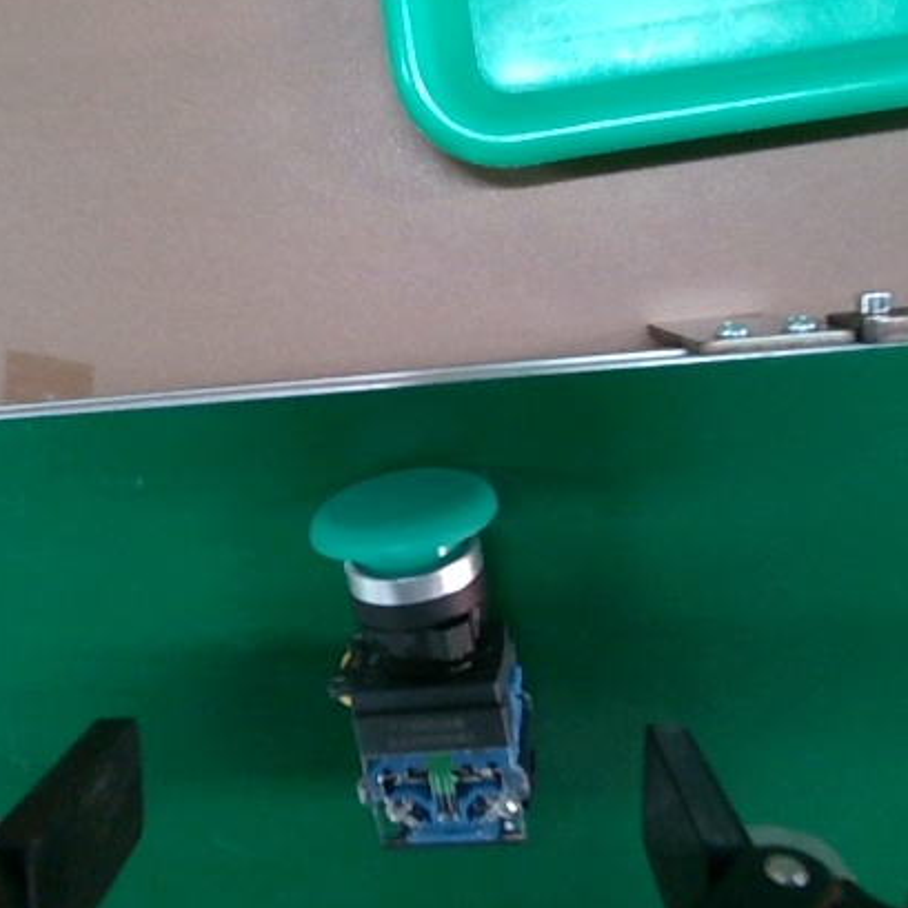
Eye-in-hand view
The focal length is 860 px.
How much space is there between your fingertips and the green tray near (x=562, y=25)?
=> 192 mm.
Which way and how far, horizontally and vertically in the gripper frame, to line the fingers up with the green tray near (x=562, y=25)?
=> 41 mm to the right and 163 mm up.
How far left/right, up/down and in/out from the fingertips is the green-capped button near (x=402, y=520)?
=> 0 mm to the right, 40 mm up and 18 mm forward.
